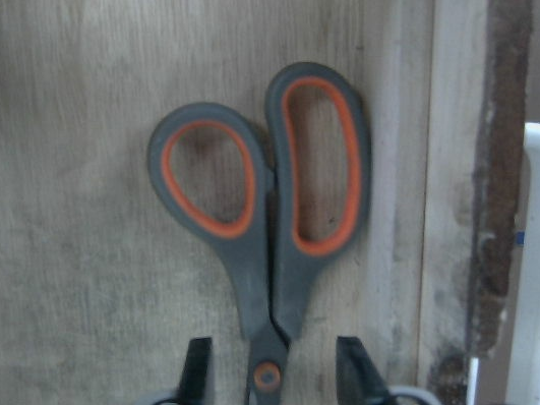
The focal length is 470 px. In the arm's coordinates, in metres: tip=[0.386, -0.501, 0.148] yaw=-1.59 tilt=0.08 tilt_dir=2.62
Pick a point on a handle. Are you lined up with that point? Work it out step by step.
Handle: at (301, 257)
Where the gripper would land: (272, 330)
Offset right in the picture ~ 0.011 m
Offset up in the picture ~ 0.029 m
Picture right, in the arm's axes = (cos(yaw), sin(yaw)) = (cos(-1.59), sin(-1.59)) = (-0.019, -1.000)
Picture up, in the arm's axes = (-sin(yaw), cos(yaw)) = (1.000, -0.019)
Move = offset right * picture right + offset up * picture up = 0.011 * (-0.019, -1.000) + 0.029 * (1.000, -0.019) = (0.029, -0.012) m
New position = tip + move = (0.386, -0.501) + (0.029, -0.012) = (0.415, -0.513) m
Distance to move = sqrt(0.029**2 + (-0.012)**2) = 0.031 m
Lined up (within 0.02 m)? 0.031 >= 0.02, so no
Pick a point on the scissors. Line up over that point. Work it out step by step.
Scissors: at (272, 295)
Where the gripper would land: (272, 330)
Offset right in the picture ~ 0.000 m
Offset up in the picture ~ 0.014 m
Picture right, in the arm's axes = (cos(yaw), sin(yaw)) = (cos(-1.59), sin(-1.59)) = (-0.019, -1.000)
Picture up, in the arm's axes = (-sin(yaw), cos(yaw)) = (1.000, -0.019)
Move = offset right * picture right + offset up * picture up = 0.000 * (-0.019, -1.000) + 0.014 * (1.000, -0.019) = (0.014, 0.000) m
New position = tip + move = (0.386, -0.501) + (0.014, 0.000) = (0.400, -0.501) m
Distance to move = sqrt(0.014**2 + 0.000**2) = 0.014 m
Lined up to begin with (within 0.02 m)? 0.014 < 0.02, so yes
